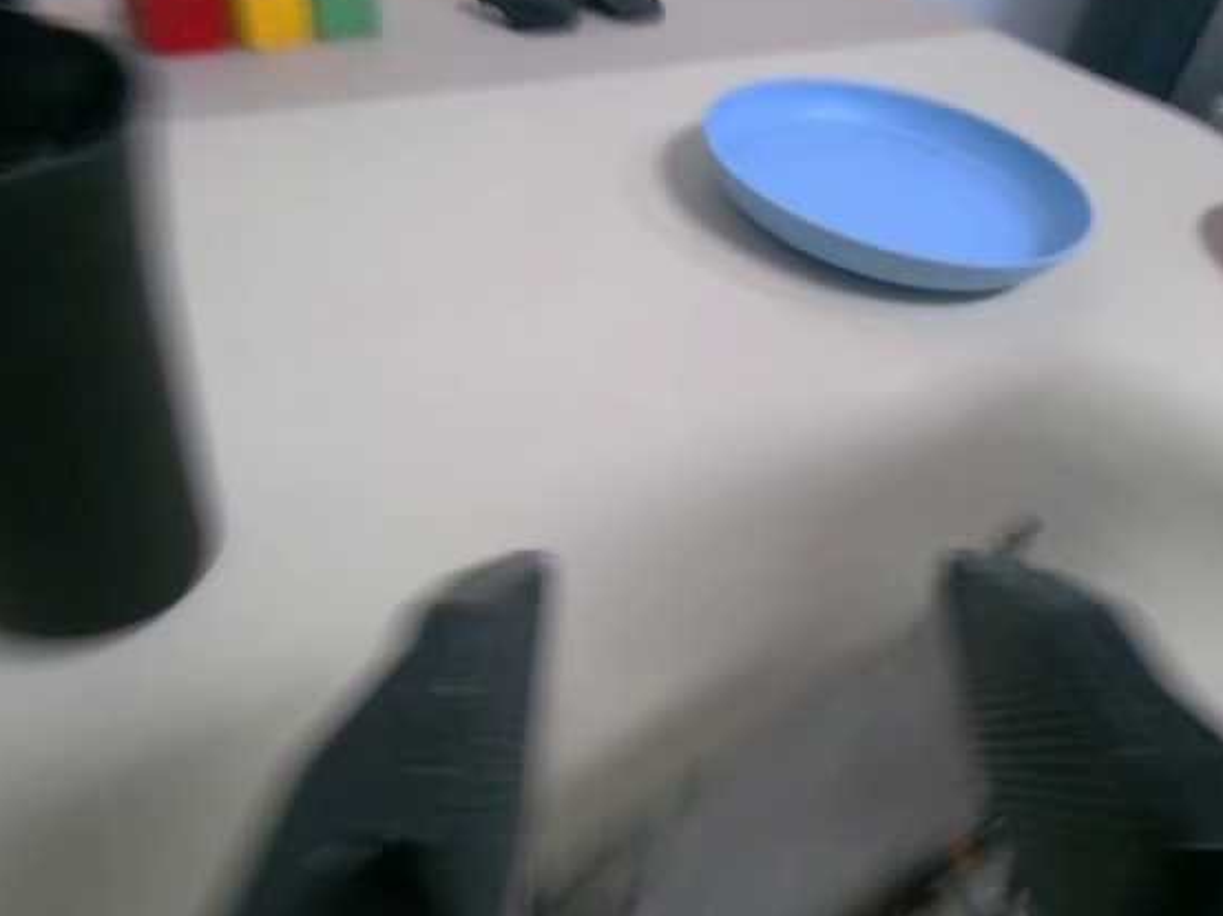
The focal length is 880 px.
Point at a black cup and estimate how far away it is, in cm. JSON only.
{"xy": [74, 293], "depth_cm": 15.0}
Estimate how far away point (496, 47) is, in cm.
51.2
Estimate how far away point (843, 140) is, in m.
0.456
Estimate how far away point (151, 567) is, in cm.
20.0
